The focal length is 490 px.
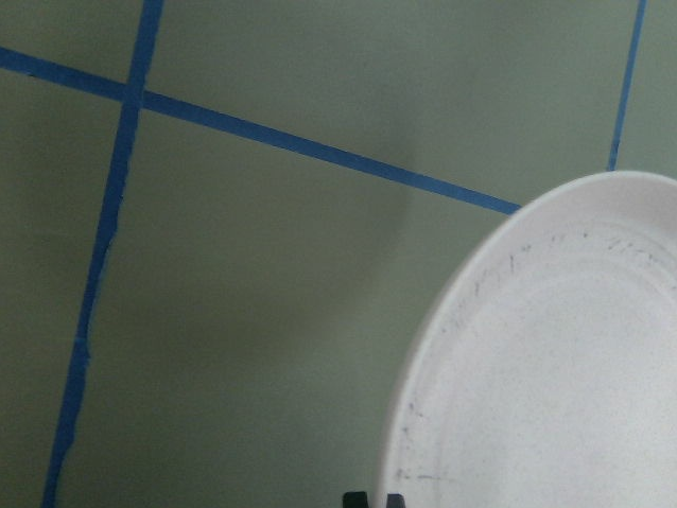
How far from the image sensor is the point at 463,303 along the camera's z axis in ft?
0.58

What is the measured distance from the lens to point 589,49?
41.9cm

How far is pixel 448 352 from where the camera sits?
0.585 ft

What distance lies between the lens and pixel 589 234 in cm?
20.1

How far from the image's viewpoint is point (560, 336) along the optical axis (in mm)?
200

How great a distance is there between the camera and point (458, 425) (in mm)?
179

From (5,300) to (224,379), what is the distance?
12.6 centimetres

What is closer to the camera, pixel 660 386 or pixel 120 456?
pixel 660 386

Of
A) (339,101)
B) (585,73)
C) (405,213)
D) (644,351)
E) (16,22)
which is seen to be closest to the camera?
(644,351)

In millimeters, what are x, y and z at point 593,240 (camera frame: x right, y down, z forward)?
(105, -6, 203)

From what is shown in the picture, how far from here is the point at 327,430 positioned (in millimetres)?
341

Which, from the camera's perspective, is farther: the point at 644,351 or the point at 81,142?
the point at 81,142

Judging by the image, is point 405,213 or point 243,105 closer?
point 243,105

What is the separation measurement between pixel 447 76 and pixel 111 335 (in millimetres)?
280

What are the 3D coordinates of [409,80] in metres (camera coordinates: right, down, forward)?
(0.049, -0.120, 0.343)

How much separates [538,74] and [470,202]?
121mm

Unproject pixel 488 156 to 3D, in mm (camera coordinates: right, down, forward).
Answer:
(116, -75, 381)

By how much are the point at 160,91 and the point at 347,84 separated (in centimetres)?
11.7

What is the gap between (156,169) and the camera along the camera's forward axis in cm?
27.8

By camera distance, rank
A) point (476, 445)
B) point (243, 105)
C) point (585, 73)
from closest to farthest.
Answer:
point (476, 445)
point (243, 105)
point (585, 73)

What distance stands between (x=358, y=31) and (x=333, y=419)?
0.858ft

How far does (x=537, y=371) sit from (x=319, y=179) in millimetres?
183

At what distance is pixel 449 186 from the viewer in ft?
1.20
